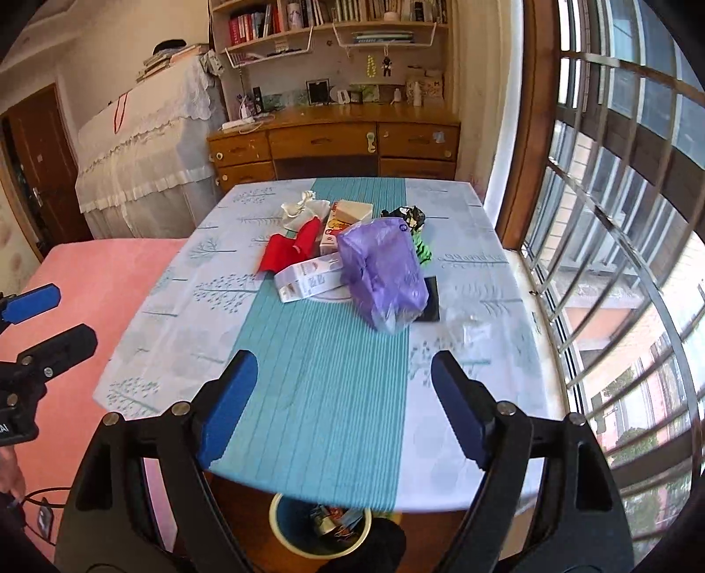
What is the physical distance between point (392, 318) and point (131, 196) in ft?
5.830

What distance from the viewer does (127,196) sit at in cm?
126.3

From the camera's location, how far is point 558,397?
0.510 metres

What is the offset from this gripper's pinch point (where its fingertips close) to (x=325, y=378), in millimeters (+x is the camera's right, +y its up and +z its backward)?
(-24, -82, -172)

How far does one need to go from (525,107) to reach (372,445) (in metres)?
0.923

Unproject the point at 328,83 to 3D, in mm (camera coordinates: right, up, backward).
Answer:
(-94, 1082, -1231)

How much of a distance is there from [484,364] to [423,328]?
0.095 m

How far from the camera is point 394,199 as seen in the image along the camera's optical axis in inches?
22.70

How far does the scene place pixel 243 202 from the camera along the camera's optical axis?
0.635 m

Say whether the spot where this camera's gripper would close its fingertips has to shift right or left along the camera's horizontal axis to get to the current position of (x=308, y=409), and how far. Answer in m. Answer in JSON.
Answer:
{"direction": "left", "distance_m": 0.042}

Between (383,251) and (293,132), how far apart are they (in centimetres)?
95.9

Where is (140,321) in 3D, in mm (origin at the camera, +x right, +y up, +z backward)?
(-367, -78, -382)

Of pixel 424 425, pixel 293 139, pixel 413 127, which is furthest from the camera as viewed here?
pixel 293 139

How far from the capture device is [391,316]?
326 mm

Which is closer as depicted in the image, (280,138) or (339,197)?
(339,197)

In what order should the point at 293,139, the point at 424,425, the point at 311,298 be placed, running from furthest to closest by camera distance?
the point at 293,139 > the point at 311,298 > the point at 424,425

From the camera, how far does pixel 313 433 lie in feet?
0.836

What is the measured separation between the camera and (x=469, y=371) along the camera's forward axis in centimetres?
28.7

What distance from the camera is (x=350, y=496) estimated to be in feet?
0.665

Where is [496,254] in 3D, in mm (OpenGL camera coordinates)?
(269, 41, -427)

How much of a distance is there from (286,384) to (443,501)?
0.222 m

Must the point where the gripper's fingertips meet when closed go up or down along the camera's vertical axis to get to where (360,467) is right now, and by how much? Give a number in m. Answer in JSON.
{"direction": "down", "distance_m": 0.155}

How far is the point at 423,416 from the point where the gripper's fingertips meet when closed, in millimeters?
191

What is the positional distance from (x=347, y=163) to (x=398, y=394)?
3.477 ft

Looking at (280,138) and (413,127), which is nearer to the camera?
(413,127)

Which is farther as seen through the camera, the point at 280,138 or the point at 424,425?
the point at 280,138

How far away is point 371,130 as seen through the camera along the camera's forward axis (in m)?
0.996
